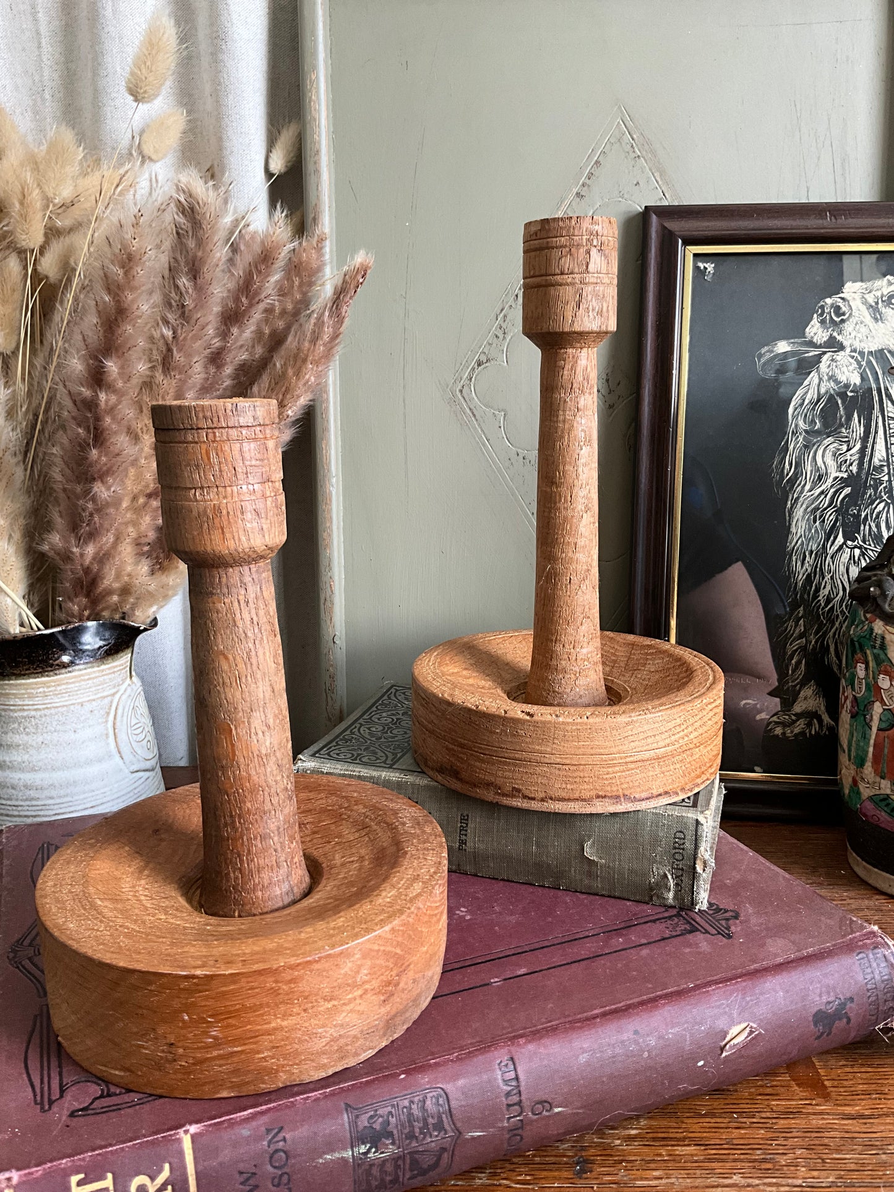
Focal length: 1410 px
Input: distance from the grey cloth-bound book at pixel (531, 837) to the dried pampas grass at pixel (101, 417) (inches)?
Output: 8.8 inches
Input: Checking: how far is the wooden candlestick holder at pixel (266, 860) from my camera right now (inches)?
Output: 16.9 inches
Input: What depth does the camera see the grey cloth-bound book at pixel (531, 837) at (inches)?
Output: 20.0 inches
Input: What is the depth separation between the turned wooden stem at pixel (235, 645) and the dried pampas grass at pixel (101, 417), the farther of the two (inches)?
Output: 4.5 inches
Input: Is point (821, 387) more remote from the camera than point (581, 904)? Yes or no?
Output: yes
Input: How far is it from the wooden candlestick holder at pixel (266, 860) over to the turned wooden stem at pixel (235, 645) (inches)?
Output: 2.6 inches
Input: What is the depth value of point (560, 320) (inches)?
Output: 19.0 inches
